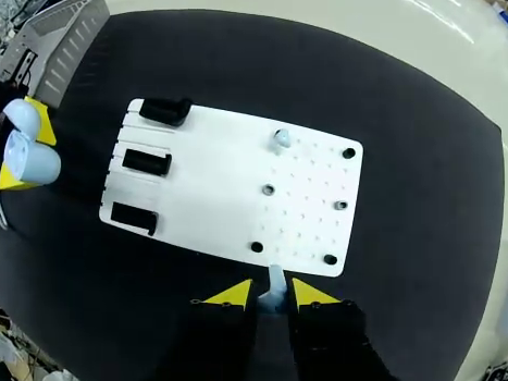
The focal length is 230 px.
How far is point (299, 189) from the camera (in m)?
0.247
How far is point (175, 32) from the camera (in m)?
0.251
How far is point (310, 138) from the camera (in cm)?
25.3
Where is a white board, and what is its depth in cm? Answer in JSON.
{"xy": [213, 209], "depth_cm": 23.5}
